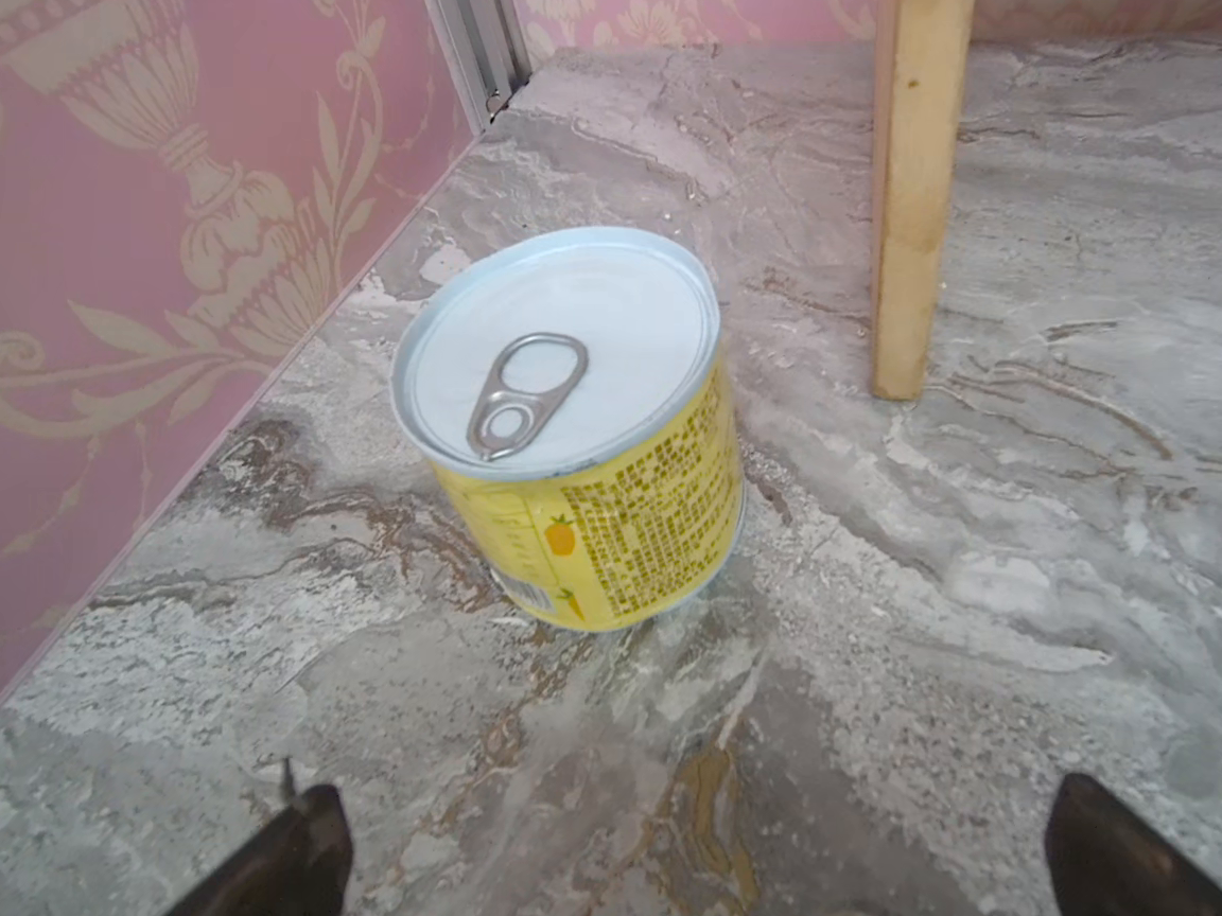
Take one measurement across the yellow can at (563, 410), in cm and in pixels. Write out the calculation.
Physical size ≈ 9.5 cm
Opposite edges: (539, 235), (594, 630)
Size in pixels = sqrt((594 - 539)^2 + (630 - 235)^2) = 399 px
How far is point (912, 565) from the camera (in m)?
0.18
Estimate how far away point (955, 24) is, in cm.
14.0
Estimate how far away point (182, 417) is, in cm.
29.1
